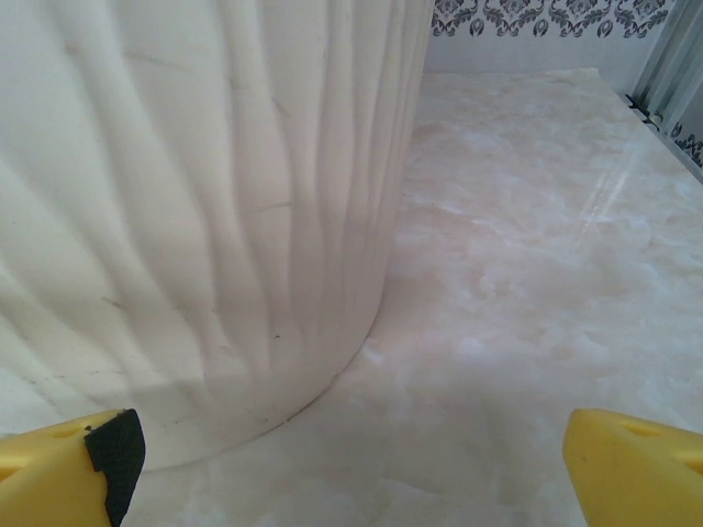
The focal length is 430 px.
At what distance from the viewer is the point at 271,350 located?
0.455ft

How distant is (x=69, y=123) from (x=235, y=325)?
0.067 metres

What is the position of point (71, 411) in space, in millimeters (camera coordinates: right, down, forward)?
(-81, 41, 123)

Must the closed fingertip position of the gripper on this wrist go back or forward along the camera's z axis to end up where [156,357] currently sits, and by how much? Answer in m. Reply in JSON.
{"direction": "forward", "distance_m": 0.021}

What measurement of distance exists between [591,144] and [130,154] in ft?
1.184

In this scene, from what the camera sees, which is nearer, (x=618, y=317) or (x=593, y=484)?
(x=593, y=484)

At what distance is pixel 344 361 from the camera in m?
0.191

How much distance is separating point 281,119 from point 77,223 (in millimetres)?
41

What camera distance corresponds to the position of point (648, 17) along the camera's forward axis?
392 mm

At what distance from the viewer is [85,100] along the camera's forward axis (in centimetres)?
6.2

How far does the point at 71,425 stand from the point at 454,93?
1.297 feet

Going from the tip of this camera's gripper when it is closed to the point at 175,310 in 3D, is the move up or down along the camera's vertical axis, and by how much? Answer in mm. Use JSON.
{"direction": "up", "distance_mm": 25}

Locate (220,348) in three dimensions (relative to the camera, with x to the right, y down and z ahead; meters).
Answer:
(-0.037, 0.023, 0.123)

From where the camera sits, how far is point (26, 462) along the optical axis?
0.226 ft

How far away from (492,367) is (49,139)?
0.189 metres

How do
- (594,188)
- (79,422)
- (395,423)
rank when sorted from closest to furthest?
(79,422), (395,423), (594,188)

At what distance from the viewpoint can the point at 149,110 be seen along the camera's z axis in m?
0.067

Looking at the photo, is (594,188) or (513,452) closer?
(513,452)

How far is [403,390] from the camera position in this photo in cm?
19.4

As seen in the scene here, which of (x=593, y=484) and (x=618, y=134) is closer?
(x=593, y=484)

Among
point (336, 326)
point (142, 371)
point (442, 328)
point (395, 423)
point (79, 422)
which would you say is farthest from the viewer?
point (442, 328)

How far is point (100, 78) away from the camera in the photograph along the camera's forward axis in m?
0.061

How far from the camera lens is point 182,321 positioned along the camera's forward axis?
10.7cm

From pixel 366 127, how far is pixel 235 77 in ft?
0.127

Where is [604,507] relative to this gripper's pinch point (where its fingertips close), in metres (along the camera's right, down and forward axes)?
(0.048, 0.010, -0.012)

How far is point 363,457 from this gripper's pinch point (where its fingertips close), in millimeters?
90

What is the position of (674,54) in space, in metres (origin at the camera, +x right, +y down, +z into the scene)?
(0.298, -0.197, 0.394)
